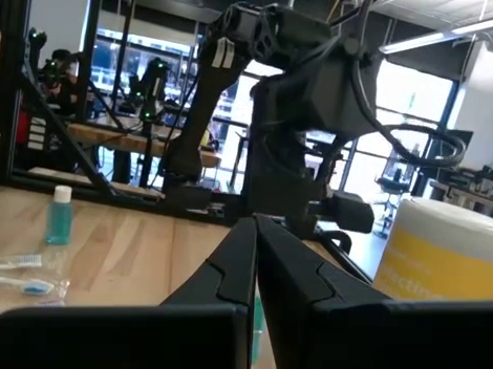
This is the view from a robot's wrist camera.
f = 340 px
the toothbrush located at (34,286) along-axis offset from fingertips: 9.1 inches
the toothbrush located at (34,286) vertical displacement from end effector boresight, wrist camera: 8.1 inches down
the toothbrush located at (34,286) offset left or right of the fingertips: 9.5 inches to the left
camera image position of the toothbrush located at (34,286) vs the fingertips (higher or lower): lower
